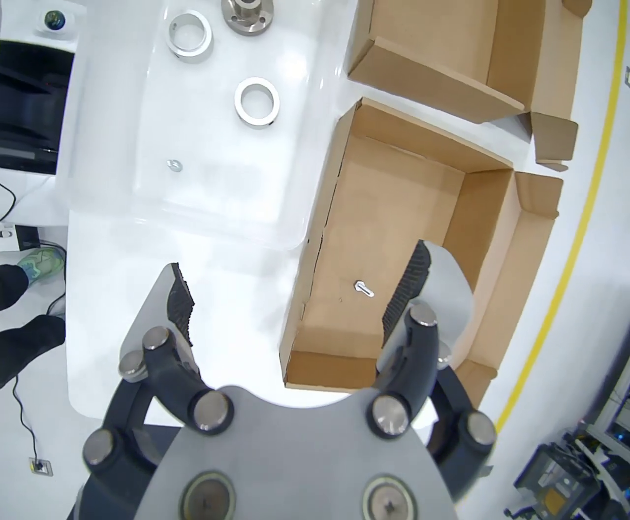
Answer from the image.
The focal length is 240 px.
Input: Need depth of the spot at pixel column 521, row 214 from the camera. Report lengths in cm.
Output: 41.2 centimetres from the camera.
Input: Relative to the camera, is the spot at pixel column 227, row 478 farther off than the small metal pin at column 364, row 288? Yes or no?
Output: No
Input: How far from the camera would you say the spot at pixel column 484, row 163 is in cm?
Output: About 27.8 centimetres.
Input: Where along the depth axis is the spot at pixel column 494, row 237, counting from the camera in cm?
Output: The depth is 28.5 centimetres.
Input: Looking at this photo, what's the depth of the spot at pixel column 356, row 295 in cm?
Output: About 33.8 centimetres.
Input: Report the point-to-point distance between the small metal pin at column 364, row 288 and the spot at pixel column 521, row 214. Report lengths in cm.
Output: Around 35.8 centimetres, point to point.
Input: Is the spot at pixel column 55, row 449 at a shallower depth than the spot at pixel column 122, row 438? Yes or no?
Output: No
